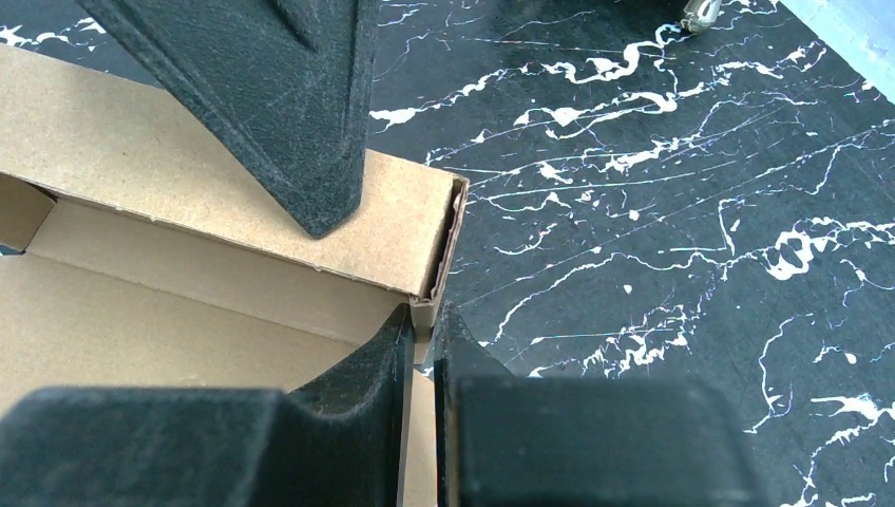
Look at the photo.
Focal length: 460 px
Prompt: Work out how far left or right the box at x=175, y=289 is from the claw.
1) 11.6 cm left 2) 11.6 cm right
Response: 1)

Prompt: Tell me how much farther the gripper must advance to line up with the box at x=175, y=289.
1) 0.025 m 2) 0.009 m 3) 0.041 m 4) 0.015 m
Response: 3)

